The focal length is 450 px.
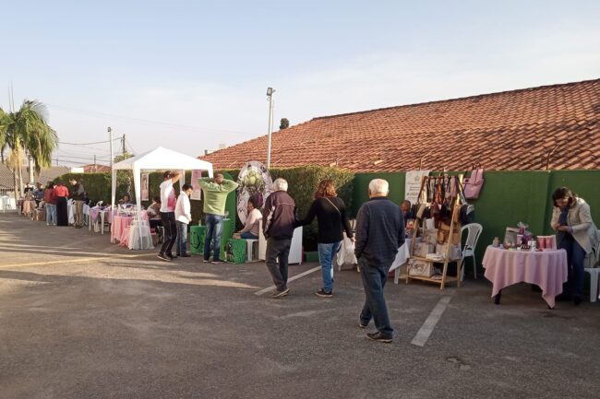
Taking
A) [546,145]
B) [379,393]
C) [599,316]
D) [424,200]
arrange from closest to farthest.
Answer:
1. [379,393]
2. [599,316]
3. [424,200]
4. [546,145]

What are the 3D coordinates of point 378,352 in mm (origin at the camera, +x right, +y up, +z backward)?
(791, -1535, -4527)

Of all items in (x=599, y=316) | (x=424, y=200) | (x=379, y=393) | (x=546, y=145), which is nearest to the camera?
(x=379, y=393)

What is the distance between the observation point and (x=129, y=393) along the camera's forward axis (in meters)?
3.57

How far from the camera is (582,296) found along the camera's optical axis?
265 inches

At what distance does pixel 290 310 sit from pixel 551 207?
500cm

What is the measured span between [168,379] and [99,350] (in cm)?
108

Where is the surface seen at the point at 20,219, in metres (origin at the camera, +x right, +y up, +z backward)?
(-13.31, -0.97, -21.55)

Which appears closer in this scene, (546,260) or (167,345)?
(167,345)

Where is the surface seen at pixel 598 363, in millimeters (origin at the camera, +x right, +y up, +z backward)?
(2850, -1568, -4312)

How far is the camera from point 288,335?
501 cm

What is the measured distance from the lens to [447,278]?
7.83 m

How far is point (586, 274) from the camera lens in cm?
718

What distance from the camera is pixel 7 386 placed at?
370 cm

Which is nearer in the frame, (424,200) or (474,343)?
(474,343)

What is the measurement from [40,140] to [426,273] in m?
24.9

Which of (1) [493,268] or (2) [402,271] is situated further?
(2) [402,271]

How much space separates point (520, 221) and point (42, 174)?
233ft

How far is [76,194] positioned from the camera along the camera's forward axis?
17.4 meters

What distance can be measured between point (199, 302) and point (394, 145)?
10.0 metres

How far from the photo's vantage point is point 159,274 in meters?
8.27

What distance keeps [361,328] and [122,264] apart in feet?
19.1

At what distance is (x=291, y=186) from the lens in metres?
11.1
